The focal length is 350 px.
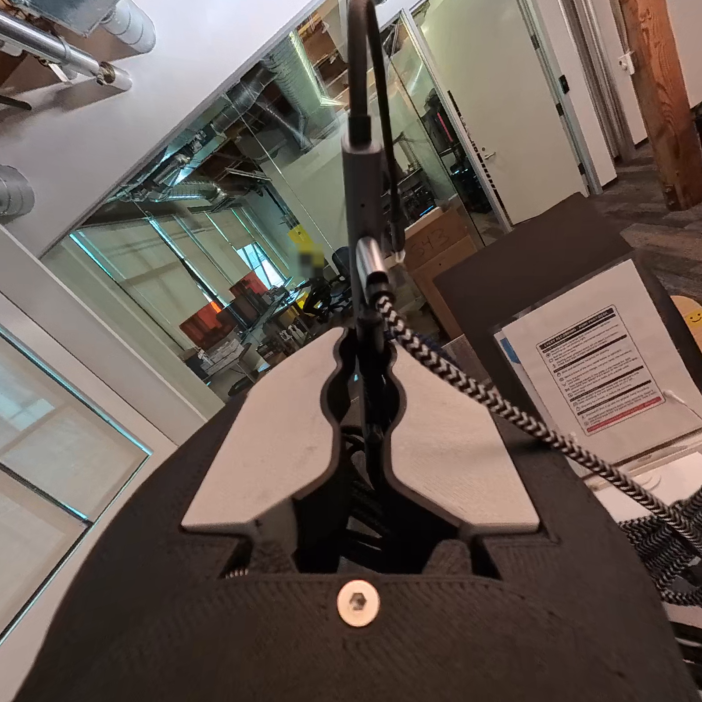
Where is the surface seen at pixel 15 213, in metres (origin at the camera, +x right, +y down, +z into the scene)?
(-2.273, -0.933, 2.556)

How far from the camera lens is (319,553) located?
0.205m

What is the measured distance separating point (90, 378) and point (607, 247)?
352.7 cm

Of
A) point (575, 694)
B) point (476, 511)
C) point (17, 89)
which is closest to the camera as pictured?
point (575, 694)

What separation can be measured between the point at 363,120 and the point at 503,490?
0.085 m

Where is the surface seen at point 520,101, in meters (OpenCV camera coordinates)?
(1.755, -2.557, 3.595)

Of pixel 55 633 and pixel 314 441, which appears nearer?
pixel 55 633

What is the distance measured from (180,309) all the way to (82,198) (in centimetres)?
219.8

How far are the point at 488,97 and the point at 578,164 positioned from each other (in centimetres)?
119.1

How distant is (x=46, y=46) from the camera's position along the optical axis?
5.664 feet

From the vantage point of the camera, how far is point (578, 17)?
11.405 feet

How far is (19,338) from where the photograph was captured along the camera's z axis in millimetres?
2711

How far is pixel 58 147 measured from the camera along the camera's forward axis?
248.4 centimetres

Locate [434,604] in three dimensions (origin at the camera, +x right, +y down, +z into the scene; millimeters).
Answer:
(12, 36, 48)

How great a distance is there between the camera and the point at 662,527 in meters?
0.115

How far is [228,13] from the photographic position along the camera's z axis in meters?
2.154

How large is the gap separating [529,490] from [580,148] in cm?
460.8

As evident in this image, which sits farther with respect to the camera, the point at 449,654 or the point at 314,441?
the point at 314,441

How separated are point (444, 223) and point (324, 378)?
2832 millimetres

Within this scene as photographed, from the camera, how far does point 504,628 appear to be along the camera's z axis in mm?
45

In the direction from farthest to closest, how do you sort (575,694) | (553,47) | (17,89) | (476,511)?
(553,47) → (17,89) → (476,511) → (575,694)

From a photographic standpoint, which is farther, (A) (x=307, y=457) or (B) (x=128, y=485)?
(B) (x=128, y=485)

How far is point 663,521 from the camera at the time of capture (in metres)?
0.109
